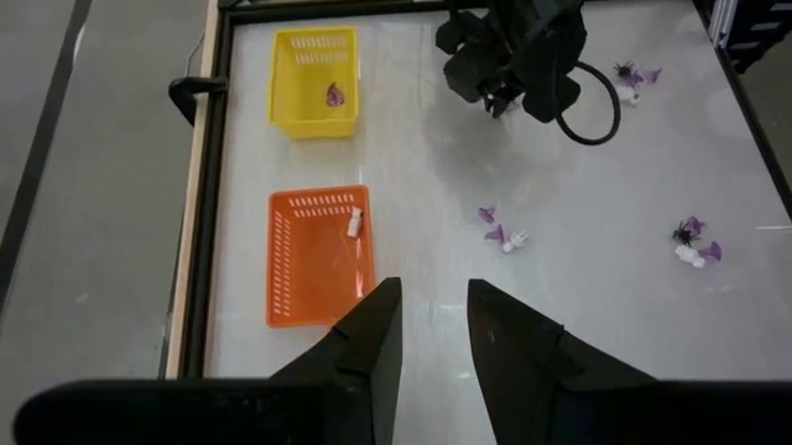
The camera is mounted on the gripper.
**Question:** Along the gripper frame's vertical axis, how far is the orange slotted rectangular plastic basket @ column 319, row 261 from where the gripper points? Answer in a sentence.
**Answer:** Go 5.9 in down.

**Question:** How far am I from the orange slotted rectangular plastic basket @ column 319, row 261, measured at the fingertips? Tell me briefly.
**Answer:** roughly 15.3 in

